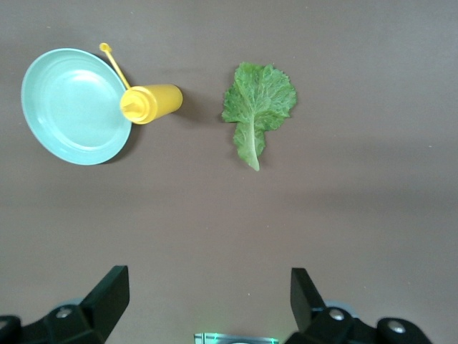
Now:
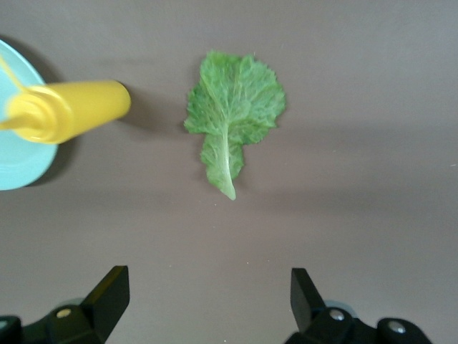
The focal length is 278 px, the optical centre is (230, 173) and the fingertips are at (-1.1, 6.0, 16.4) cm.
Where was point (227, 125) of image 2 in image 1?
[253, 115]
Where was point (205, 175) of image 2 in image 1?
[236, 154]
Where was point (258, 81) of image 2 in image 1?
[276, 83]
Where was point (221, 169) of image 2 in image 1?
[249, 148]
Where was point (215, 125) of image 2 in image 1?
[245, 115]
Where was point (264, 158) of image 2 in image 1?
[281, 141]
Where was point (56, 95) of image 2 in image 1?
[148, 92]
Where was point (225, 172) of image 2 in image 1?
[252, 150]
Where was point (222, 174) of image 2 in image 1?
[249, 151]
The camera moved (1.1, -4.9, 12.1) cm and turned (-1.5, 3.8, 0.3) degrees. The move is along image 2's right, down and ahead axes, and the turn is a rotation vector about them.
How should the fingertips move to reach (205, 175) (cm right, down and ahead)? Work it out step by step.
Match in image 1: (236, 154)
Lens distortion: small
Without the rotation = (236, 154) rotated by (1.5, -3.8, -0.3) degrees = (217, 147)
Shift in y = 147 − 175 = -28 px
Pixels from centre = 147 − 173 = -26 px
Depth = (focal length × move down − pixels from centre × move ahead) ÷ shift = (278 × (-4.9) − (-26) × 12.1) ÷ (-28) = (-1362.2 − (-314.6)) ÷ (-28) = -1047.6 ÷ (-28) = 37.4 cm
Right of the camera ≈ -3.5 cm
Down from the camera ≈ 0.4 cm
From the fingertips = (right, down, depth) − fingertips = (-3.5, 0.4, 37.4) − (-1.1, 6.0, 16.4) = (-2.4, -5.6, 21.0) cm
Between the fingers? no
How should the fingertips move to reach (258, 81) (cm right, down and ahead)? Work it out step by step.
Match in image 1: (276, 83)
Lens distortion: small
Without the rotation = (276, 83) rotated by (1.5, -3.8, -0.3) degrees = (257, 76)
Shift in y = 76 − 81 = -5 px, too small to triangulate
Estimated depth ≈ 32.8 cm
Right of the camera = (x − centre x) × depth ÷ focal length = (258 − 230) × 32.8 ÷ 278 = 3.3 cm
Down from the camera = (y − centre y) × depth ÷ focal length = (81 − 173) × 32.8 ÷ 278 = -10.9 cm
From the fingertips = (right, down, depth) − fingertips = (3.3, -10.9, 32.8) − (-1.1, 6.0, 16.4) = (4.4, -16.9, 16.4) cm
Between the fingers? no
